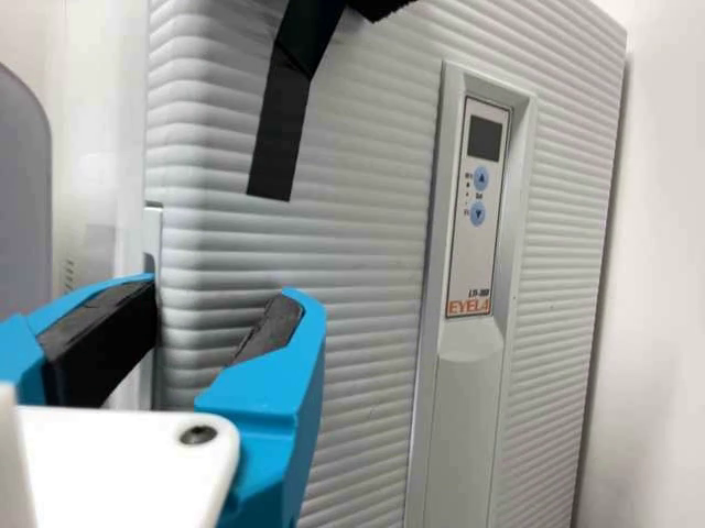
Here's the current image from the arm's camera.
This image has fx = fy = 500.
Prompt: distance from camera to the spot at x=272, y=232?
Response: Maybe 18.1 cm.

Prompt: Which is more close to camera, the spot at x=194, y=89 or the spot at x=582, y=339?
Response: The spot at x=194, y=89 is closer.

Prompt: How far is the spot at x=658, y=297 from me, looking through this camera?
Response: It's about 30.7 cm away.

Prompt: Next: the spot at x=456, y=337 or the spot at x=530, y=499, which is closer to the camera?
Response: The spot at x=456, y=337 is in front.

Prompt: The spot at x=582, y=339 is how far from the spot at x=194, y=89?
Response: Looks like 26.7 cm.

